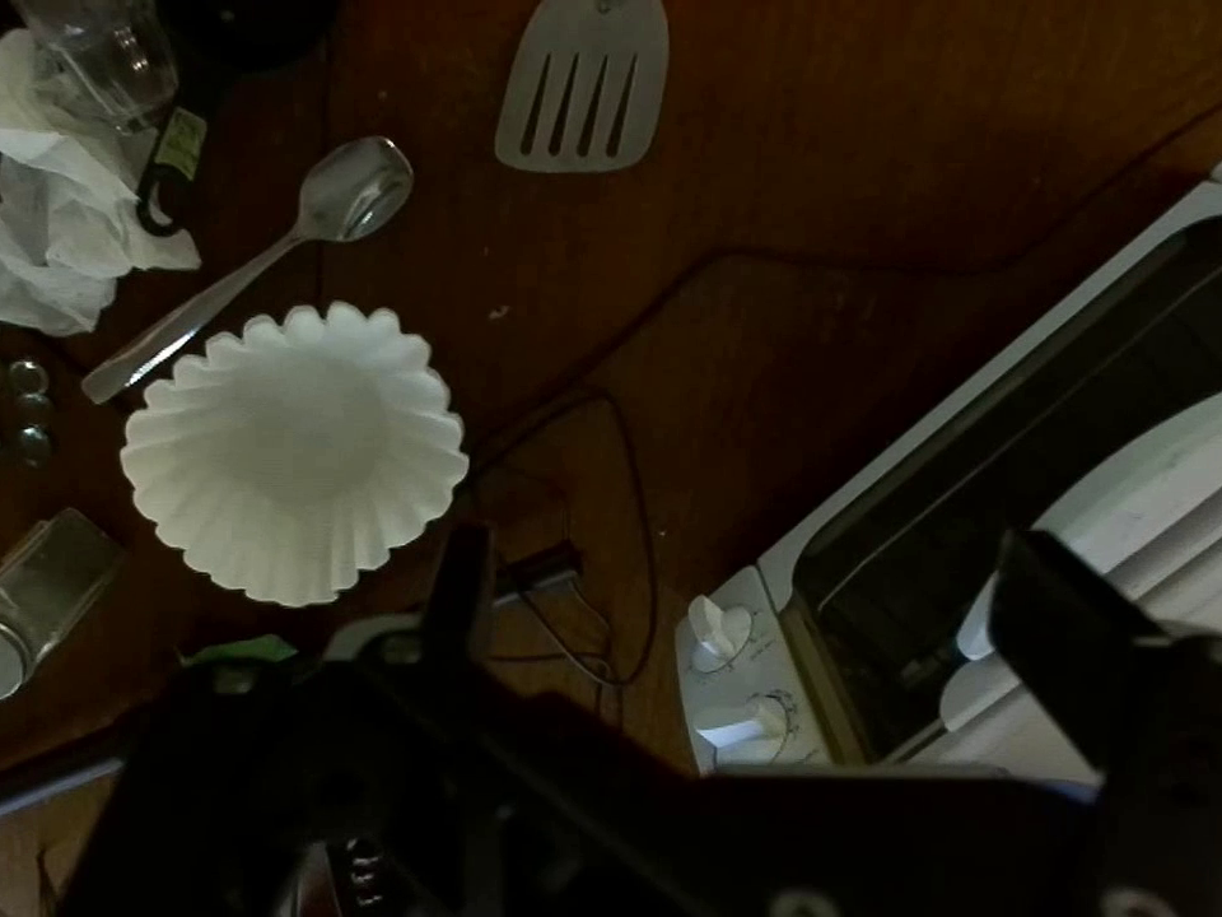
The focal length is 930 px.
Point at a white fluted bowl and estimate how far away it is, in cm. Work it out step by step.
Location: (294, 462)
Edges: (166, 542), (428, 357)
Size in pixels = sqrt((428 - 166)^2 + (542 - 357)^2) = 321 px
Actual size ≈ 15.5 cm
Distance = focal length * actual size / size in pixels = 930 * 15.5 / 321 = 44.9 cm
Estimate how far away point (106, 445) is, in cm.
49.6
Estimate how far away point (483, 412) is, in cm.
49.5
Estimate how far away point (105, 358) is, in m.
0.476
